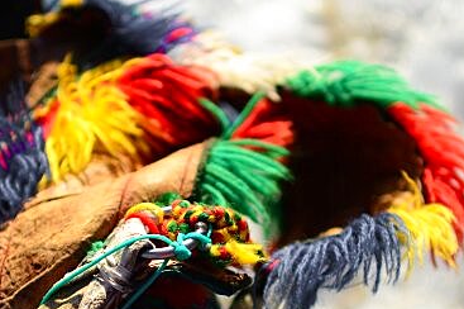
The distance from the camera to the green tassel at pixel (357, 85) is 81.5cm.
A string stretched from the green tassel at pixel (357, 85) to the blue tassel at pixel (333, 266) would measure 12.1cm.
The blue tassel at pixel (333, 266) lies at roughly 75.0cm from the camera.
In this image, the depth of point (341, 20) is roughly 122.5cm.
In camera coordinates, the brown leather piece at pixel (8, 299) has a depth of 75.4cm.
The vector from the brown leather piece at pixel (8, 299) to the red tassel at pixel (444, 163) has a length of 24.4cm.
